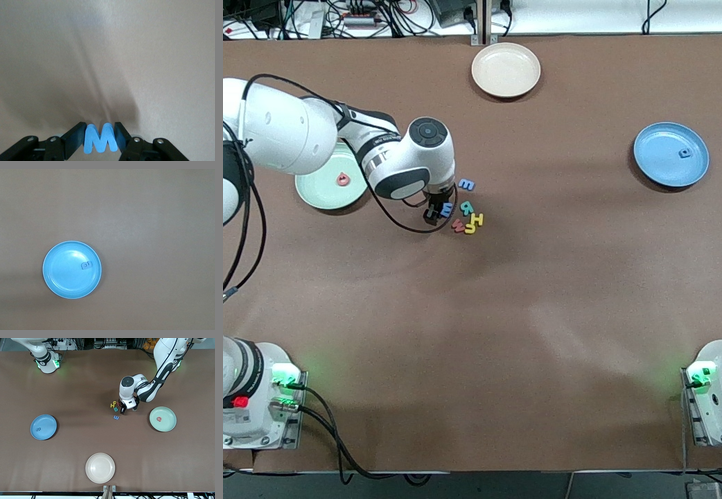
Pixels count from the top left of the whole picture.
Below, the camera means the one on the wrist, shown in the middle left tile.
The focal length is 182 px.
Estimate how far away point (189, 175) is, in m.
0.59
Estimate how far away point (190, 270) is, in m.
0.62
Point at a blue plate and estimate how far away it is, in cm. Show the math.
Pixel: (66, 274)
Edge pixels: (42, 270), (101, 270)
Apparent size = 101 − 42 = 59 px
True size ≈ 19.9 cm
Depth = focal length × true size ÷ apparent size = 182 × 19.9 ÷ 59 = 61.4 cm
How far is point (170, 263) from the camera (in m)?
0.62
